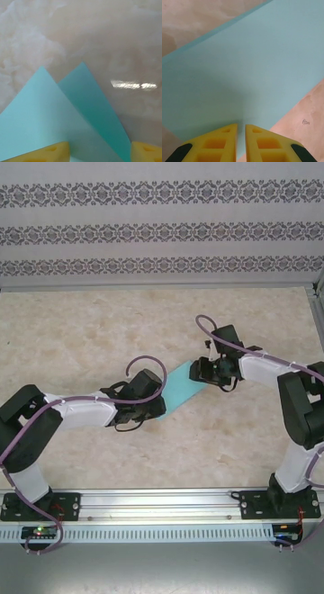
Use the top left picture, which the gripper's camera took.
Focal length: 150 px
From the wrist camera, does the paper seen at column 46, row 125 show up left or right of the gripper? -> Left, judging by the image.
Along the approach vector, what's the offset from the TCP to the paper seen at column 46, row 125? Round it. -> Still 0.04 m.
